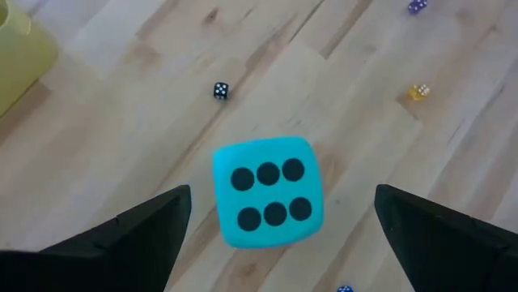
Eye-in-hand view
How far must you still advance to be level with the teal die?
7.6 centimeters
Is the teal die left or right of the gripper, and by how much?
0.6 centimeters left
